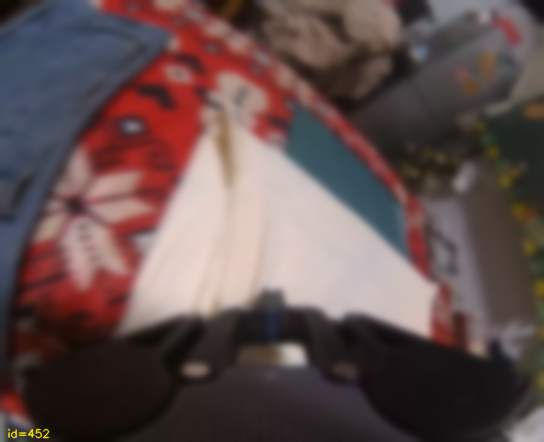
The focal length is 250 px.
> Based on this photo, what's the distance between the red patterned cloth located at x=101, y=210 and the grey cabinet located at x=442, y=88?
171.2 cm
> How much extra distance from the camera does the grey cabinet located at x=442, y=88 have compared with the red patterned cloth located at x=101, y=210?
93.8 cm
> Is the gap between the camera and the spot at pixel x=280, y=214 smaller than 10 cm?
no
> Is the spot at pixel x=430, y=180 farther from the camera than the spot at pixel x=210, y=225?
yes
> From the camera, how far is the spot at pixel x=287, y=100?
30.6 cm
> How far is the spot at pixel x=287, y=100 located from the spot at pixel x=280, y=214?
19.3 cm
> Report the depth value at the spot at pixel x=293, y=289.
19.3 cm
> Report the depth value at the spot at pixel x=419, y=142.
143.9 cm
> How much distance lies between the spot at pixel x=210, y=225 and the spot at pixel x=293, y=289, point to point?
8.1 cm
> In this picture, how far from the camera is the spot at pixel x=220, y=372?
6.2 cm
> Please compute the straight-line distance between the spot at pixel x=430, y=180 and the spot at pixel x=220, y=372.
163.0 cm
